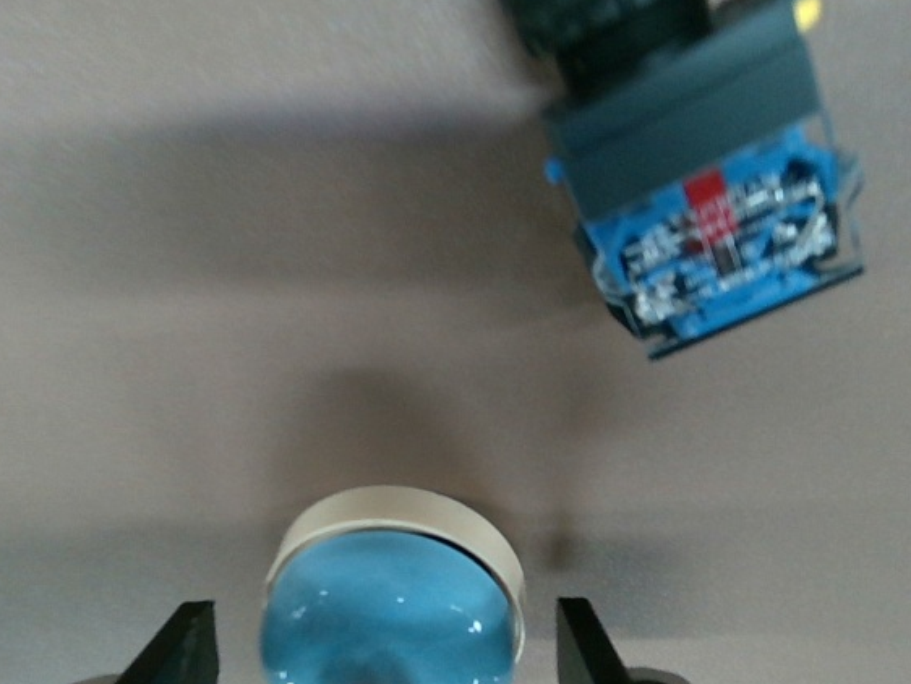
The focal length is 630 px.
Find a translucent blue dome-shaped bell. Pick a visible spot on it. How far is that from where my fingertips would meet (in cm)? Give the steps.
Where the fingertips would meet: pixel (385, 614), depth: about 16.4 cm
Translucent blue dome-shaped bell: pixel (393, 631), depth: about 12.3 cm
Forward = object depth - fingertip depth = 12.3 - 16.4 = -4.1 cm
Right of the fingertips: about 0.4 cm
Down from the fingertips: about -1.2 cm
Straight-line distance = sqrt(forward^2 + right^2 + down^2) = sqrt((-4.1)^2 + 0.4^2 + (-1.2)^2) = 4.3 cm
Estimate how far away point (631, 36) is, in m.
0.08
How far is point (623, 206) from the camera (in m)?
0.09
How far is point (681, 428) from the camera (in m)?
0.13
